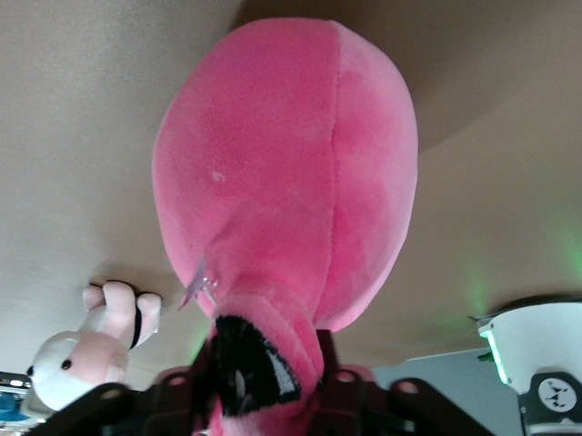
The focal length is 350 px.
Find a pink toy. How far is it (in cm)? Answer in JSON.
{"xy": [285, 153], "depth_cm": 13.4}
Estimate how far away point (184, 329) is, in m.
0.731
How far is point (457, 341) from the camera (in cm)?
68.2
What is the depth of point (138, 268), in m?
0.477
